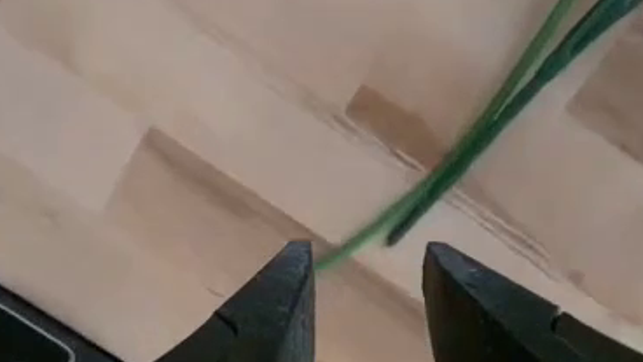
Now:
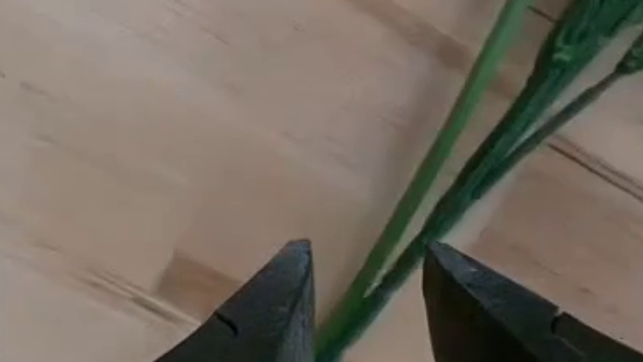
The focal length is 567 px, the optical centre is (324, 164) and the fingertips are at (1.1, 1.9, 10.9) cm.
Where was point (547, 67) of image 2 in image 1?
out of view
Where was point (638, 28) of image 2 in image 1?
out of view
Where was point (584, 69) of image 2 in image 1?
out of view
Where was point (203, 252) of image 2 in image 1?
[379, 87]
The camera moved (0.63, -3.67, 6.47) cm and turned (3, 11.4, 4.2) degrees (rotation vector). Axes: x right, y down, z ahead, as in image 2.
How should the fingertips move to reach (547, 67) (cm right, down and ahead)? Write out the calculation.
Same point in image 1: out of view, so can't triangulate
Estimated depth ≈ 12.7 cm
Right of the camera = (x - centre x) · depth / focal length = (547 - 324) · 12.7 / 567 = 5.0 cm
Down from the camera = (y - centre y) · depth / focal length = (67 - 164) · 12.7 / 567 = -2.2 cm
From the fingertips = (right, down, depth) - fingertips = (5.0, -2.2, 12.7) - (1.1, 1.9, 10.9) = (3.9, -4.1, 1.8) cm
Between the fingers? no
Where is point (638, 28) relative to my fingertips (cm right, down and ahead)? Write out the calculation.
Same point in image 1: out of view, so can't triangulate
Estimated depth ≈ 12.8 cm
Right of the camera = (x - centre x) · depth / focal length = (638 - 324) · 12.8 / 567 = 7.1 cm
Down from the camera = (y - centre y) · depth / focal length = (28 - 164) · 12.8 / 567 = -3.1 cm
From the fingertips = (right, down, depth) - fingertips = (7.1, -3.1, 12.8) - (1.1, 1.9, 10.9) = (6.0, -5.0, 1.9) cm
Between the fingers? no
